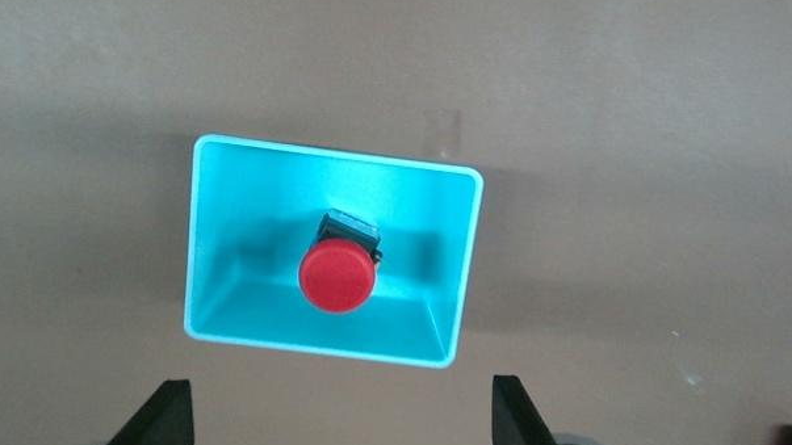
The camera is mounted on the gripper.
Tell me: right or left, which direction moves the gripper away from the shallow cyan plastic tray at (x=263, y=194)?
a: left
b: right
b: right
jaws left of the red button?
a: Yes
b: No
b: No
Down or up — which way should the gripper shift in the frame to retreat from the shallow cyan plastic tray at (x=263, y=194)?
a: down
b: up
a: down
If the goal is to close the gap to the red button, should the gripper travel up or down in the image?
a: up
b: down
a: up
